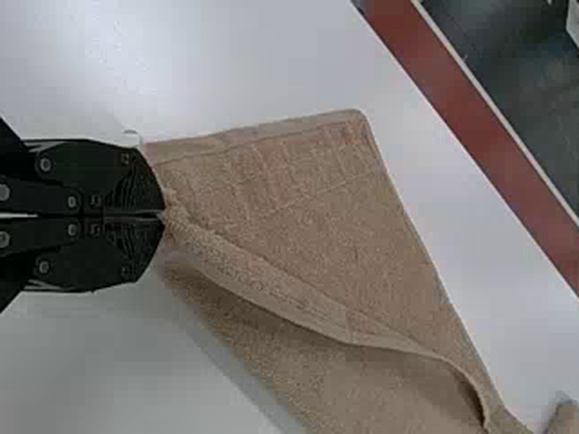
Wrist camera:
How far is the point seen at (310, 208) from where the picture was taken (centimetres)?
Answer:
32cm
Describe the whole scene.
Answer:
A black gripper on the left is holding a brown cloth by its edge over a white surface. The cloth is partly folded and spreads toward the bottom right. A reddish-brown strip runs along the edge of the surface at the upper right, with a dark area beyond it.
Which is nearer to us in this shot, pixel (194, 161) or pixel (494, 66)?
Answer:
pixel (194, 161)
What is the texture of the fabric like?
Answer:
It looks fuzzy and looped, like terry cloth.
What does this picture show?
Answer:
A black gripper is pinching a folded brown cloth on a white surface.
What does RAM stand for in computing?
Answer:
Random access memory
